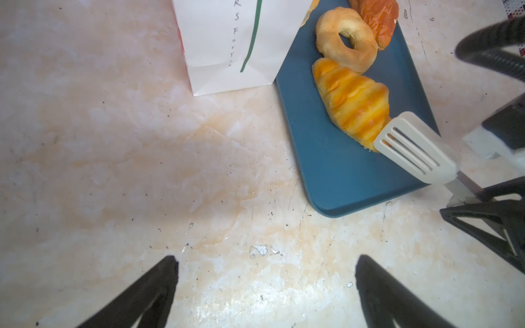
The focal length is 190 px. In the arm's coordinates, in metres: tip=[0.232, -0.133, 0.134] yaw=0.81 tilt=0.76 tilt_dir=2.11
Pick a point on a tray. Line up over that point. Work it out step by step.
Tray: at (350, 178)
Where the gripper would land: (236, 238)
Error right in the picture ≈ 0.158 m
Error up in the picture ≈ 0.070 m
Picture right, in the arm's axes = (cos(yaw), sin(yaw)) = (cos(0.81), sin(0.81)) = (0.689, 0.724)
Picture up, in the arm's axes = (-sin(yaw), cos(yaw)) = (-0.724, 0.689)
Move = error right * picture right + error up * picture up = 0.158 * (0.689, 0.724) + 0.070 * (-0.724, 0.689) = (0.058, 0.163) m
Goal = tip + move = (0.232, -0.133) + (0.058, 0.163) = (0.290, 0.030) m
Distance to move = sqrt(0.058^2 + 0.163^2) = 0.173 m
Already lined up (within 0.02 m)? 0.173 >= 0.02, so no
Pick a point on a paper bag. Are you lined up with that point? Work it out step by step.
Paper bag: at (236, 35)
Where the gripper would land: (236, 238)
Error right in the picture ≈ -0.018 m
Error up in the picture ≈ 0.168 m
Picture right, in the arm's axes = (cos(yaw), sin(yaw)) = (cos(0.81), sin(0.81)) = (0.689, 0.724)
Picture up, in the arm's axes = (-sin(yaw), cos(yaw)) = (-0.724, 0.689)
Move = error right * picture right + error up * picture up = -0.018 * (0.689, 0.724) + 0.168 * (-0.724, 0.689) = (-0.134, 0.103) m
Goal = tip + move = (0.232, -0.133) + (-0.134, 0.103) = (0.098, -0.030) m
Distance to move = sqrt((-0.134)^2 + 0.103^2) = 0.169 m
Lined up (within 0.02 m)? 0.169 >= 0.02, so no
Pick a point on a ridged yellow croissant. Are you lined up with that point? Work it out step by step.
Ridged yellow croissant: at (354, 97)
Where the gripper would land: (236, 238)
Error right in the picture ≈ 0.141 m
Error up in the picture ≈ 0.163 m
Picture right, in the arm's axes = (cos(yaw), sin(yaw)) = (cos(0.81), sin(0.81)) = (0.689, 0.724)
Picture up, in the arm's axes = (-sin(yaw), cos(yaw)) = (-0.724, 0.689)
Move = error right * picture right + error up * picture up = 0.141 * (0.689, 0.724) + 0.163 * (-0.724, 0.689) = (-0.021, 0.214) m
Goal = tip + move = (0.232, -0.133) + (-0.021, 0.214) = (0.211, 0.081) m
Distance to move = sqrt((-0.021)^2 + 0.214^2) = 0.215 m
Lined up (within 0.02 m)? 0.215 >= 0.02, so no
